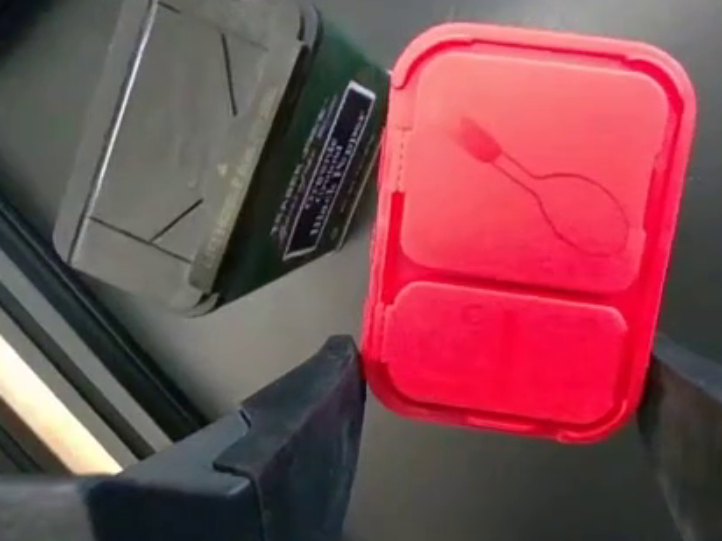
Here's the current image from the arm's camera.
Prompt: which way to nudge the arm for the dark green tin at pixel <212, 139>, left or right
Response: Left!

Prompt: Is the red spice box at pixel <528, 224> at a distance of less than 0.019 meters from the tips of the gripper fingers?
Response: no

